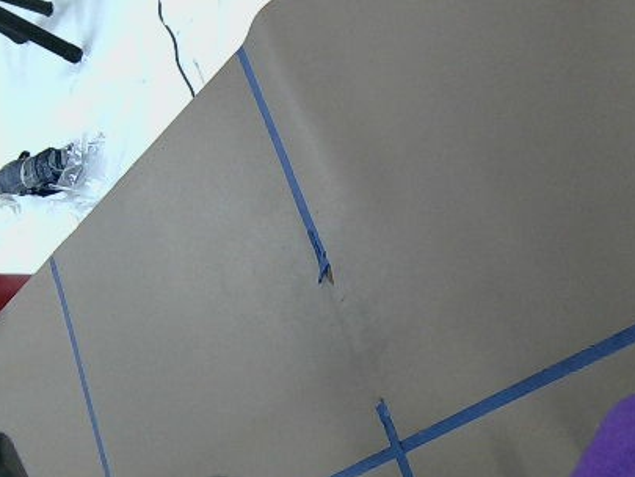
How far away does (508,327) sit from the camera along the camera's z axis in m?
0.499

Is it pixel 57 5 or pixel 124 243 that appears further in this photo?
pixel 57 5

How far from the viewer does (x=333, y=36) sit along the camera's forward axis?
2.061ft

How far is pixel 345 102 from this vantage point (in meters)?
0.615

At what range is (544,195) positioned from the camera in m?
0.486

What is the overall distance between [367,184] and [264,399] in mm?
224

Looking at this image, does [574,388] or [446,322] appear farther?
[446,322]

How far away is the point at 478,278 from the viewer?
1.697 feet

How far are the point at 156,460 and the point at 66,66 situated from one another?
25.23 inches

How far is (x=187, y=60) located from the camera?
3.042 ft

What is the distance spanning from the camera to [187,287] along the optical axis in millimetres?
753

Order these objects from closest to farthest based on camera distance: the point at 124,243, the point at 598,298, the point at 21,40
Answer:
the point at 598,298
the point at 124,243
the point at 21,40

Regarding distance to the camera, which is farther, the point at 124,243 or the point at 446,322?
the point at 124,243

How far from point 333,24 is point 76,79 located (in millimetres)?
610

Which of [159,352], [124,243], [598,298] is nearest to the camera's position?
[598,298]

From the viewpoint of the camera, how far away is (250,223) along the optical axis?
690 mm

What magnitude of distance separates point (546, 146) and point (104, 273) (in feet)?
1.831

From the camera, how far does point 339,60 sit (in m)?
0.622

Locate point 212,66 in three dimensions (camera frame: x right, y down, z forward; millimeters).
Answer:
(-124, -204, 893)

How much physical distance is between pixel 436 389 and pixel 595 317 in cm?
13.7

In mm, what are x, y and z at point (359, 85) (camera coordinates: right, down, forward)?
(35, -125, 605)

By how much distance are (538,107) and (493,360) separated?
17.8 cm

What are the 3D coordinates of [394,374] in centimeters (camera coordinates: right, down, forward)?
(6.1, 10.7, 56.5)
